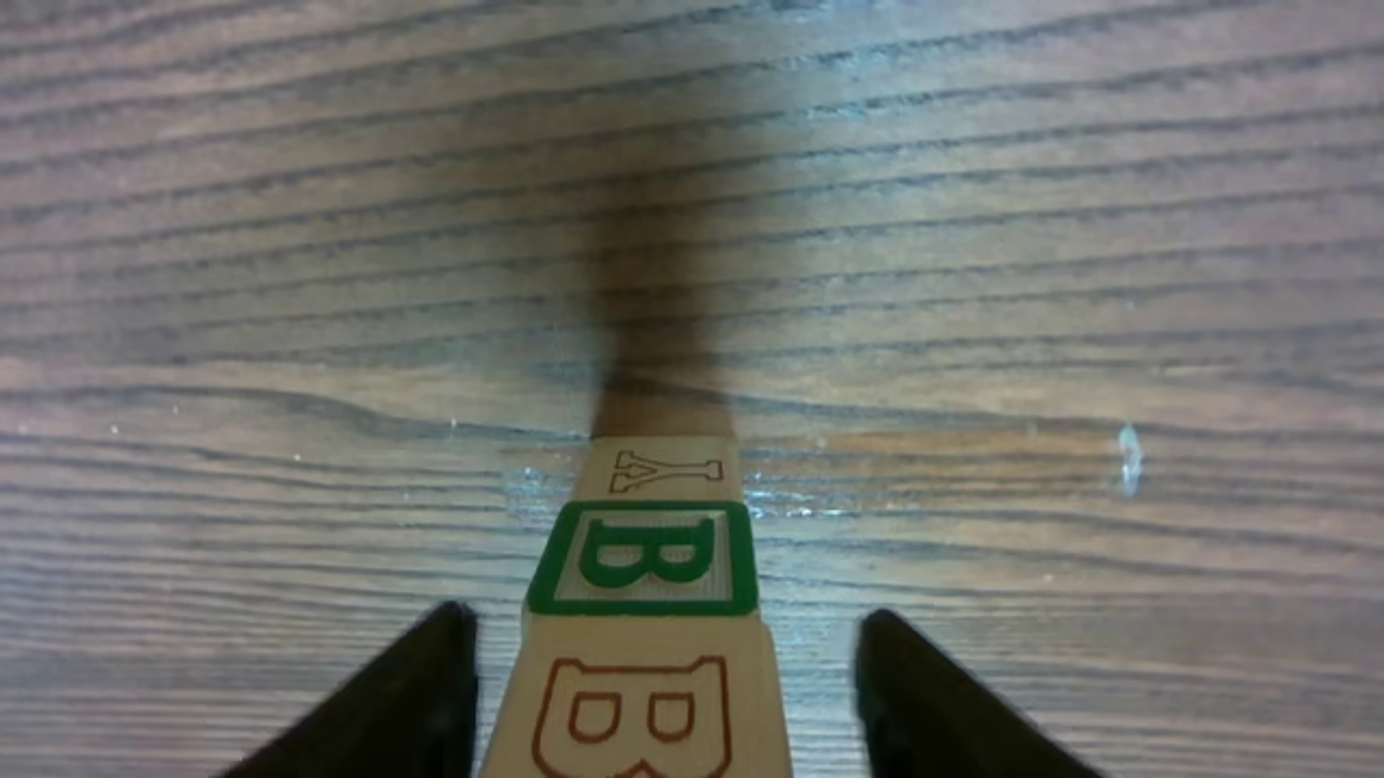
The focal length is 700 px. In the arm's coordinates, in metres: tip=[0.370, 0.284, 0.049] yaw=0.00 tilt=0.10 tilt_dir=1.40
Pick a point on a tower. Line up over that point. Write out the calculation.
Tower: pixel (643, 627)
Where the gripper would land: (682, 471)
Gap right in the picture ≈ -0.005 m
Gap up in the picture ≈ 0.012 m (measured parallel to the ground, though from here the point appears below the landing spot)
Picture right, in the arm's axes = (cos(yaw), sin(yaw)) = (cos(0.00), sin(0.00)) = (1.000, 0.000)
Picture up, in the arm's axes = (-sin(yaw), cos(yaw)) = (0.000, 1.000)
Move = gap right × picture right + gap up × picture up = -0.005 × (1.000, 0.000) + 0.012 × (0.000, 1.000) = (-0.005, 0.012) m
Target = tip + move = (0.370, 0.284) + (-0.005, 0.012) = (0.365, 0.296) m
Distance to move = √((-0.005)² + 0.012²) = 0.013 m
Lined up before the move (within 0.02 m)? 0.013 < 0.02, so yes
